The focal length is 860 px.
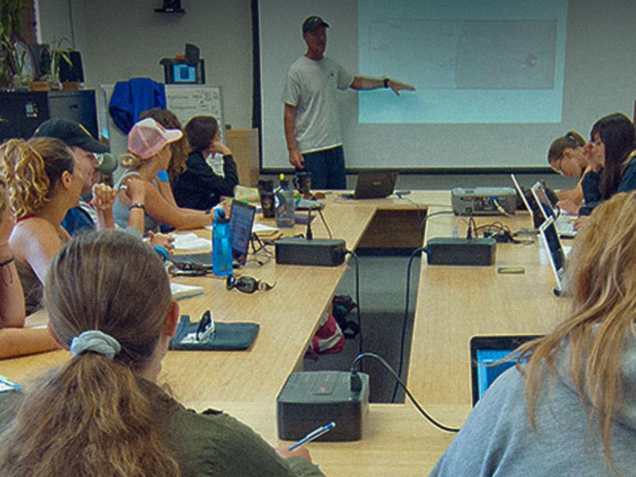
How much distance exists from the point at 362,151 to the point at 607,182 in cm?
310

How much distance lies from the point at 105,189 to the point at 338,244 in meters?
0.95

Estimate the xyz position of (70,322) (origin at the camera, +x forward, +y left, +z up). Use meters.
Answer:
(1.18, 0.34, -0.12)

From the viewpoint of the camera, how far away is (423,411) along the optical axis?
1820mm

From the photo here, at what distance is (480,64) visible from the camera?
22.2 feet

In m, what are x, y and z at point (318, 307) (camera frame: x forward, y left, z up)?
(2.75, 0.00, -0.22)

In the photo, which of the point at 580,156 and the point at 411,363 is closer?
the point at 411,363

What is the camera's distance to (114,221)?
391cm

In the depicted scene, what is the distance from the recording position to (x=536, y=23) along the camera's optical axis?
21.9 ft

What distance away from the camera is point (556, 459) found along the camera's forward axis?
3.71 ft

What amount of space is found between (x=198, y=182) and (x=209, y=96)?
195 cm

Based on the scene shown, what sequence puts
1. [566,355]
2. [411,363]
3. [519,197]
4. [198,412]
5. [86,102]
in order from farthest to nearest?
1. [86,102]
2. [519,197]
3. [411,363]
4. [198,412]
5. [566,355]

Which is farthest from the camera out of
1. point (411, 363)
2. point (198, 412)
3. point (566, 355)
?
point (411, 363)

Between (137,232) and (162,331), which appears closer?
(162,331)

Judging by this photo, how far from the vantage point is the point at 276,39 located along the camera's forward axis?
689 cm

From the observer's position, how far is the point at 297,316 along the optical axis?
8.64ft

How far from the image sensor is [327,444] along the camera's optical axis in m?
1.70

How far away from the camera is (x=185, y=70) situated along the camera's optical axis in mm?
6541

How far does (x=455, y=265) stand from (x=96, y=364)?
93.6 inches

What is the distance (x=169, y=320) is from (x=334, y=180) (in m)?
5.28

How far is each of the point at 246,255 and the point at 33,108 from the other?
2538mm

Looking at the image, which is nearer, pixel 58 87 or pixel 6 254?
pixel 6 254

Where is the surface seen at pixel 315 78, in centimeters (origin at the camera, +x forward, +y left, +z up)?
(631, 2, 118)
